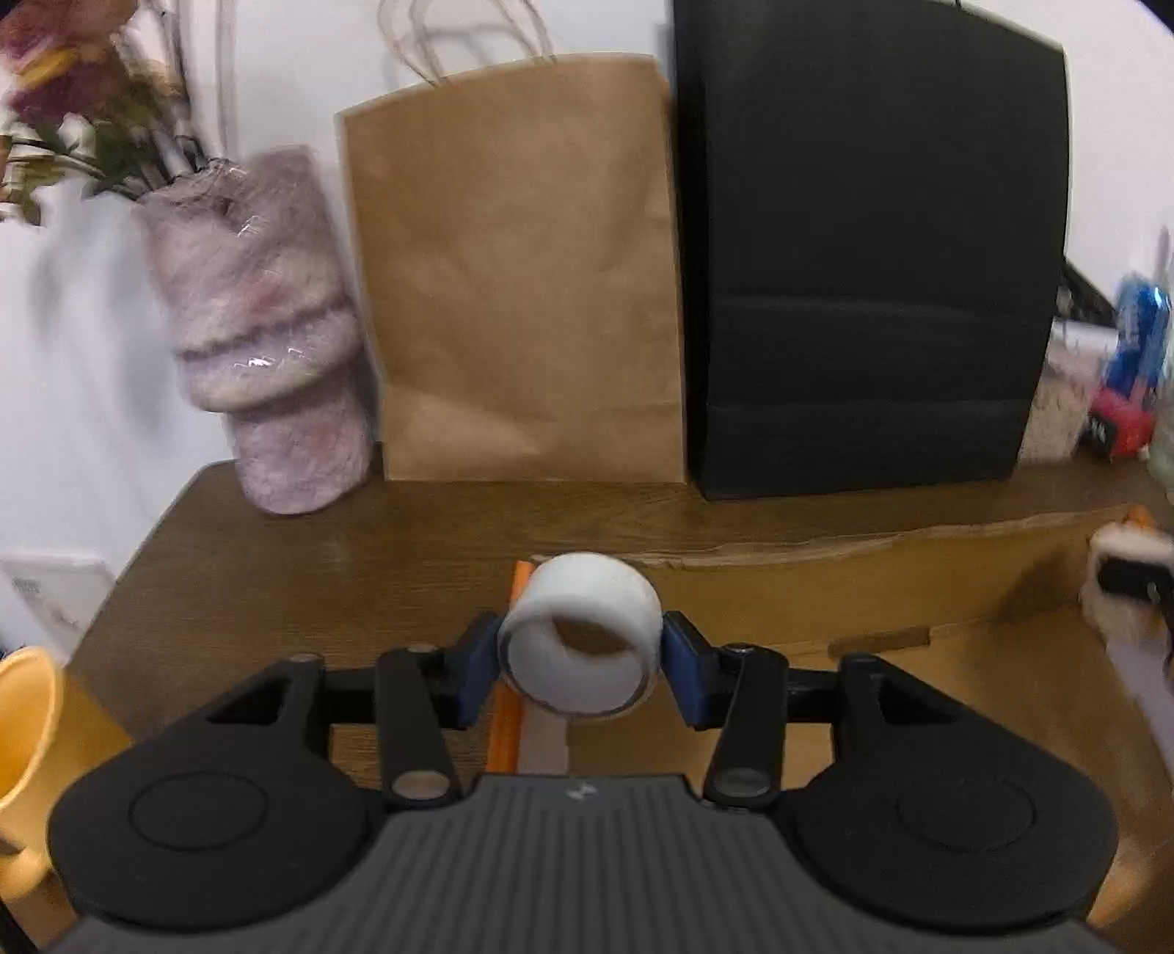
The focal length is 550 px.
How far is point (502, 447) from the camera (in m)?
0.351
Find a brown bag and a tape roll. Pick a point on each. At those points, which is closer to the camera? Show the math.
Brown bag: at (511, 194), depth ≈ 27.8 cm
Tape roll: at (596, 591), depth ≈ 13.4 cm
Compare the depths: 13.4 < 27.8
Closer to the camera: tape roll
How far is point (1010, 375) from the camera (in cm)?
28.2
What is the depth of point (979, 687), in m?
0.200
